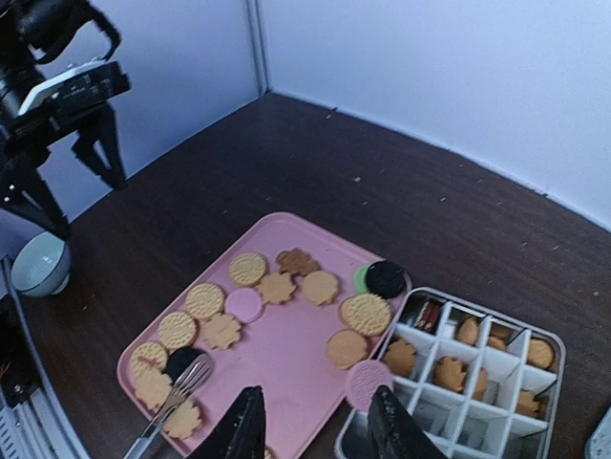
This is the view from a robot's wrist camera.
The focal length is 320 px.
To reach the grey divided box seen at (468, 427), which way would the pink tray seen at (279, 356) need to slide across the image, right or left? right
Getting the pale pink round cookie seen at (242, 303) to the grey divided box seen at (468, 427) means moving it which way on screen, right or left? right
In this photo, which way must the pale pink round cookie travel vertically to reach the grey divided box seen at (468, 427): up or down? down
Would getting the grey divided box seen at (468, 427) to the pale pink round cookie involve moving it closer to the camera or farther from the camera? farther
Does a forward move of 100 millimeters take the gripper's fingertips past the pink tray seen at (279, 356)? no
